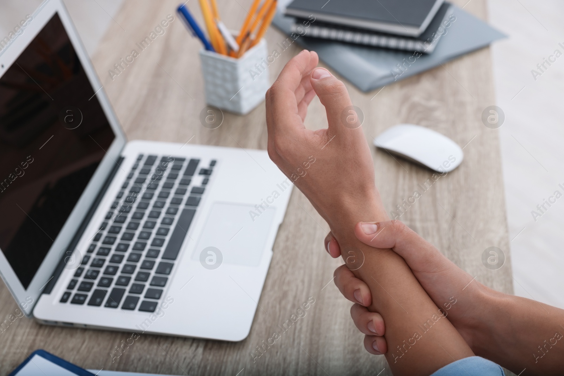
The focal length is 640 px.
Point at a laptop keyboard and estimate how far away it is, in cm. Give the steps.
Position in the image: (141, 235)
Opposite edges: (97, 305), (188, 159)
Span in pixels = sqrt((188 - 97)**2 + (305 - 159)**2) = 172 px
Actual span ~ 21.5 cm
Depth = focal length * actual span / span in pixels = 640 * 21.5 / 172 = 80.0 cm
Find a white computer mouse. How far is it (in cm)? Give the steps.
Position in the image: (421, 146)
Opposite edges: (380, 134), (462, 159)
Span in pixels = sqrt((462 - 380)**2 + (159 - 134)**2) = 86 px
Actual span ~ 11.6 cm
Depth = focal length * actual span / span in pixels = 640 * 11.6 / 86 = 86.3 cm
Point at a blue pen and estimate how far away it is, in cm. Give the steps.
Position in the image: (194, 28)
Opposite edges: (179, 6), (213, 51)
Span in pixels = sqrt((213 - 179)**2 + (51 - 6)**2) = 56 px
Actual span ~ 7.9 cm
Depth = focal length * actual span / span in pixels = 640 * 7.9 / 56 = 90.3 cm
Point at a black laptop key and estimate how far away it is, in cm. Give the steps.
Position in the image: (179, 234)
Opposite edges: (167, 259), (190, 209)
Span in pixels = sqrt((190 - 167)**2 + (259 - 209)**2) = 55 px
Actual span ~ 6.9 cm
Depth = focal length * actual span / span in pixels = 640 * 6.9 / 55 = 80.3 cm
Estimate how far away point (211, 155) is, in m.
0.899
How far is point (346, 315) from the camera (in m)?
0.745
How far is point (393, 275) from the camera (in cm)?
70.5
